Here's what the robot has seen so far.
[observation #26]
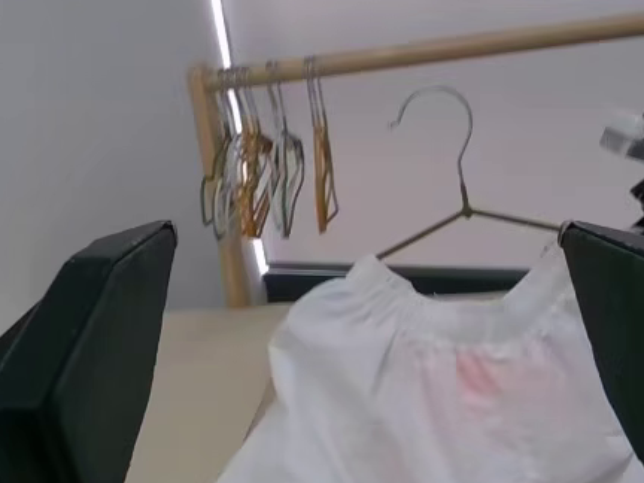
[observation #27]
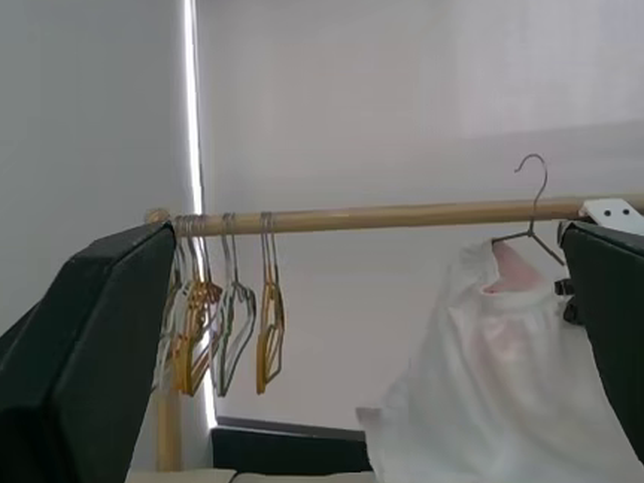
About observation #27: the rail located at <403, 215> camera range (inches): 30.1
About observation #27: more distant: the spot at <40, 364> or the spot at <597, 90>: spot at <597, 90>
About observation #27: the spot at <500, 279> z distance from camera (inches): 25.2
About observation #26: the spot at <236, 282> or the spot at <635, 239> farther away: spot at <236, 282>
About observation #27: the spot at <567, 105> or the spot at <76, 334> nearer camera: spot at <76, 334>
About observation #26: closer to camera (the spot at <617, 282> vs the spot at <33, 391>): spot at <33, 391>
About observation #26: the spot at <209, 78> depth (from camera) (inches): 30.4
